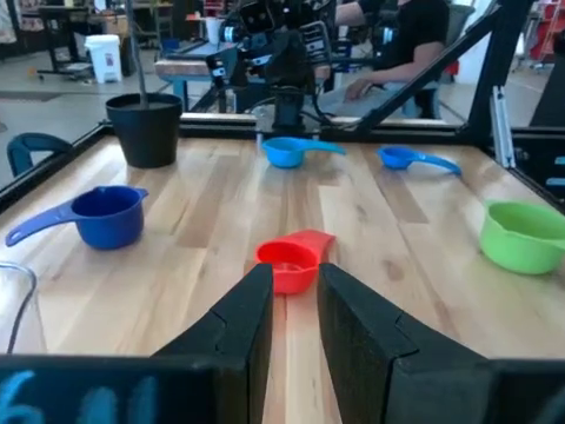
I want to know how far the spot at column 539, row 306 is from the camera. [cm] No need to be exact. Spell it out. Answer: thirty-five centimetres
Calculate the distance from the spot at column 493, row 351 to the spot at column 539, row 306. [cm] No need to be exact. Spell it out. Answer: nine centimetres
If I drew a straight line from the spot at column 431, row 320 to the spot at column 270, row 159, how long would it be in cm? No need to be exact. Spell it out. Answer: thirty-eight centimetres
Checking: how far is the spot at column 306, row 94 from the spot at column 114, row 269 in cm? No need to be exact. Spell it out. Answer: fifty centimetres
